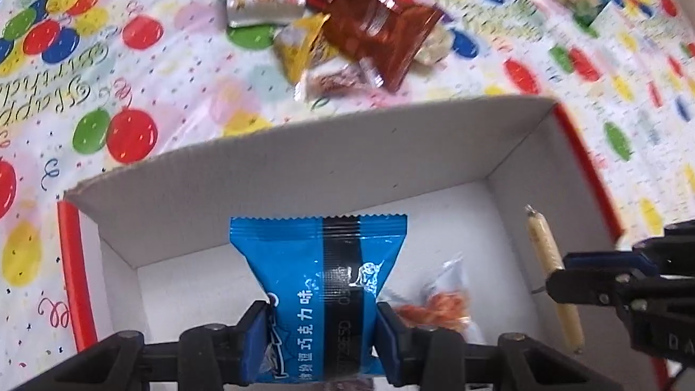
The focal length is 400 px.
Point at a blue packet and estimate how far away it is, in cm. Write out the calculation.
Pixel: (321, 272)
Opposite edges: (318, 217), (321, 380)
Size in the image = sqrt((321 - 318)^2 + (380 - 217)^2) = 163 px
True size ≈ 6.1 cm
Distance = focal length * true size / size in the image = 400 * 6.1 / 163 = 15.0 cm
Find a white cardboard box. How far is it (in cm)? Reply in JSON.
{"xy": [150, 260], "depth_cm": 23.0}
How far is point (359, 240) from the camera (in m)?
0.143
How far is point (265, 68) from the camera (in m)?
0.308
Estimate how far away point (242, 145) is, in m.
0.165
